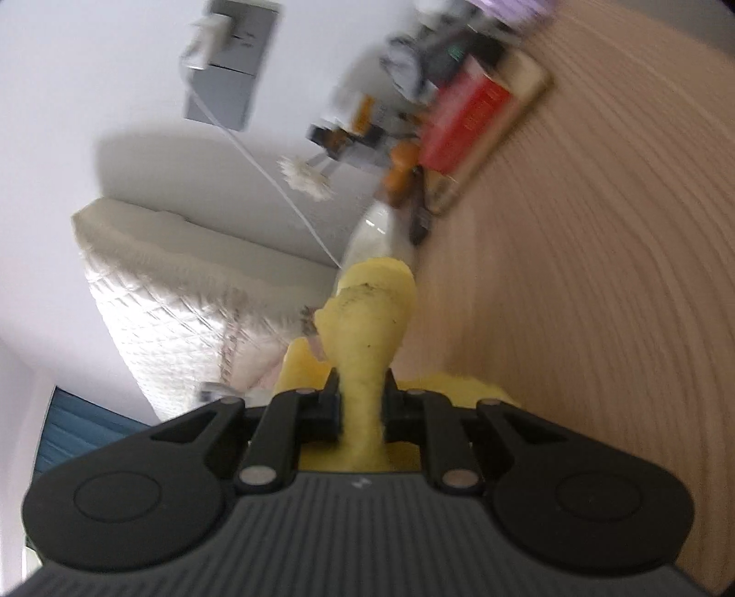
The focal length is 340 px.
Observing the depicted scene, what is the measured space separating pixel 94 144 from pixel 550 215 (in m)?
0.60

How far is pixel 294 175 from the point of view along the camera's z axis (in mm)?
311

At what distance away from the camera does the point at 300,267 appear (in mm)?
547

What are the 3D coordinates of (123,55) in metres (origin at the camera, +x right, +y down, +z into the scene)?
(-0.302, -0.311, 0.276)

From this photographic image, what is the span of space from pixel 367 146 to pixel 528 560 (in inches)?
13.59

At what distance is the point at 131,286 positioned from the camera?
1.525 ft

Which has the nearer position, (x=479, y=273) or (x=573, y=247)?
(x=573, y=247)

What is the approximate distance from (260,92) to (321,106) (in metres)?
0.08

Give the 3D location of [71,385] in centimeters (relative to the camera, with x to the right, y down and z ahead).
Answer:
(-207.6, 63.7, 177.1)

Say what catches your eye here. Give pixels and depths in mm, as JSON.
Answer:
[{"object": "red box", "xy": [469, 120], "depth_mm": 193}, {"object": "yellow cloth", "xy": [368, 331], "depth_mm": 129}]

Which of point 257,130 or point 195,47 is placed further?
point 257,130

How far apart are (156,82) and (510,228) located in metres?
0.44

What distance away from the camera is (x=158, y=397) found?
3.287 ft

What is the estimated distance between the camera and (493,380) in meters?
0.15

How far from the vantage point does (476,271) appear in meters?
0.19

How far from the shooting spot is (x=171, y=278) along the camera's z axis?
46.4cm

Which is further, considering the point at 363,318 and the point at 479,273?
the point at 479,273

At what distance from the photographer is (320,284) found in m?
0.54
